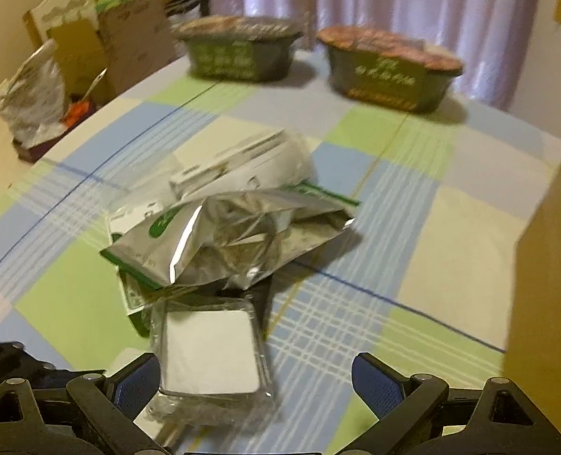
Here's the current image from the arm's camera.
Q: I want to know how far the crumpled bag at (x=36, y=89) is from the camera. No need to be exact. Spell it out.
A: thirty-five inches
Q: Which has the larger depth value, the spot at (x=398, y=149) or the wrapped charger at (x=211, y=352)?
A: the spot at (x=398, y=149)
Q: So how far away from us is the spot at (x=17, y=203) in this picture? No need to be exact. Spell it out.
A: fourteen inches
